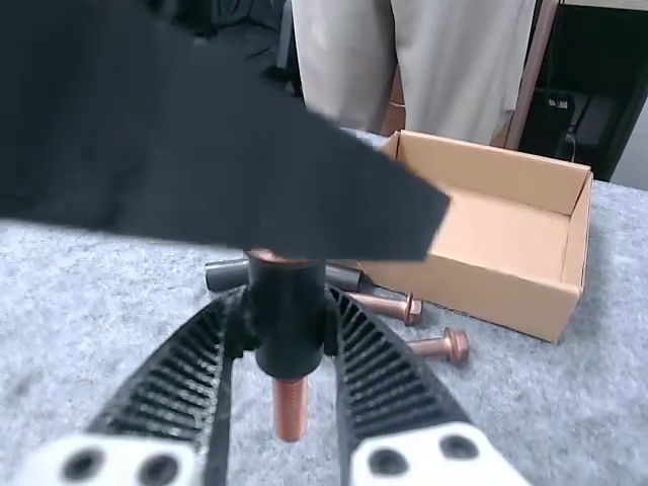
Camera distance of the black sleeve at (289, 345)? 0.122 m.
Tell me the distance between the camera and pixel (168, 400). 0.088 m.
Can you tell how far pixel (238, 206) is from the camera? 0.082 m.
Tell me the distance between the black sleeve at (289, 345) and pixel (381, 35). 0.749 m.
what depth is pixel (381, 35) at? 0.768 m.
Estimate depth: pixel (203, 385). 0.093 m.
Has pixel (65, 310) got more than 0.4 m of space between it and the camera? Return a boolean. False
